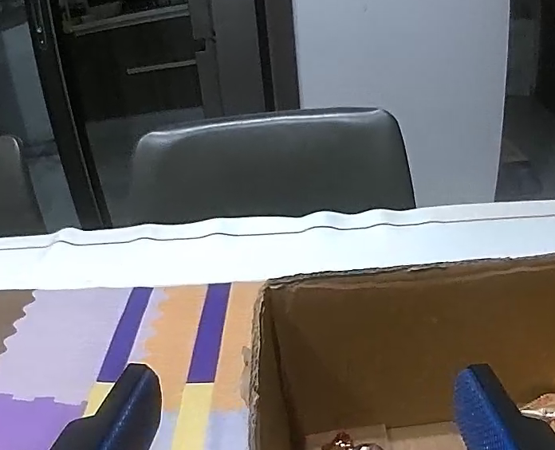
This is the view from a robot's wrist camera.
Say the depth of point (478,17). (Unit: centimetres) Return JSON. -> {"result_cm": 117.0}
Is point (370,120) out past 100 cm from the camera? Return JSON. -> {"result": false}
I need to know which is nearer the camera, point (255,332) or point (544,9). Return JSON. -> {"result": "point (255,332)"}
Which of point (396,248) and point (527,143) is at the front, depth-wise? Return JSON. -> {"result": "point (396,248)"}
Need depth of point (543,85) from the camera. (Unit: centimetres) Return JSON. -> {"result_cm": 304.5}
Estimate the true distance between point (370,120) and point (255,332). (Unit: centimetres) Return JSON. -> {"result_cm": 46.8}
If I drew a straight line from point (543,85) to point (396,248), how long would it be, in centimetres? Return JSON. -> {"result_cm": 322.6}
